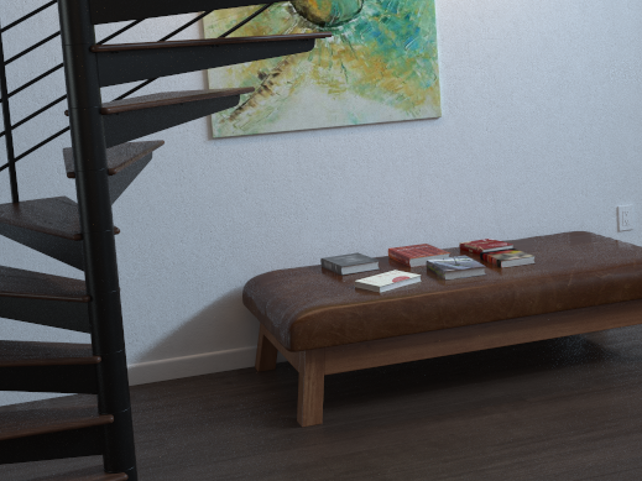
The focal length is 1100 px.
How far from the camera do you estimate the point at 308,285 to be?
462cm

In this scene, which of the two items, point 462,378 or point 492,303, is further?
point 462,378

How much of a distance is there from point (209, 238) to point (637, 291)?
188 centimetres

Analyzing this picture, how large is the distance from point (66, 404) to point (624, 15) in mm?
3209

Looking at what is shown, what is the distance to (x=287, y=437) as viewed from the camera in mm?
4158

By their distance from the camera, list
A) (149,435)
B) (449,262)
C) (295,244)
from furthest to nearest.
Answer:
1. (295,244)
2. (449,262)
3. (149,435)

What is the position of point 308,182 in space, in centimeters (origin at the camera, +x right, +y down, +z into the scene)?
(-6, -27, 504)

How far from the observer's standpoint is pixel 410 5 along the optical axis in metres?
5.03

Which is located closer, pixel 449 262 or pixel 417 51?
pixel 449 262

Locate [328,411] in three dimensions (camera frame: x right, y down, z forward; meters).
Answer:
(0.03, 0.67, 4.40)

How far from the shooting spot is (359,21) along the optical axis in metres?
4.98

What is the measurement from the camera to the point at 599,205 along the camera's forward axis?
546 centimetres

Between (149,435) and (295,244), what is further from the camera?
(295,244)

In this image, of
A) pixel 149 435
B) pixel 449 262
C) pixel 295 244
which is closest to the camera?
pixel 149 435

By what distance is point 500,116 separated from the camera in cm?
524

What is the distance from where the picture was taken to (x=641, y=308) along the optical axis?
4.61 metres

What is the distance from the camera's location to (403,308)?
428 cm

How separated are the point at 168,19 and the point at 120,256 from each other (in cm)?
106

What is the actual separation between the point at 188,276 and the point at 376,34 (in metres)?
1.40

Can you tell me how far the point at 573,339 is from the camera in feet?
16.7

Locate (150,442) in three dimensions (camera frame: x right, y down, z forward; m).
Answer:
(-0.64, 0.76, 4.23)

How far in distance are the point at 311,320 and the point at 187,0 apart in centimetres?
139

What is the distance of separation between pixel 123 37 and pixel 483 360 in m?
2.12
